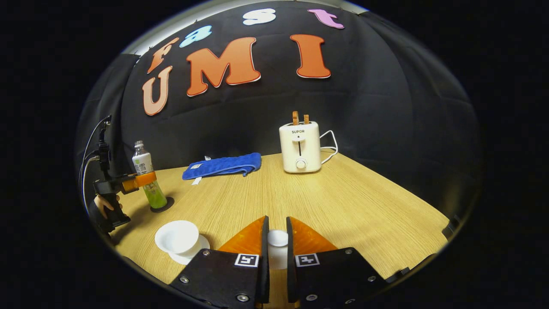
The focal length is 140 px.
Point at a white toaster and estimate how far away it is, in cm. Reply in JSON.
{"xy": [300, 135], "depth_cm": 38.8}
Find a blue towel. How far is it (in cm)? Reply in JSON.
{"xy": [245, 164], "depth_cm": 52.5}
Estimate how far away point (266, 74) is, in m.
0.512
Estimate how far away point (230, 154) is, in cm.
67.8
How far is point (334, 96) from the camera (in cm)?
55.4
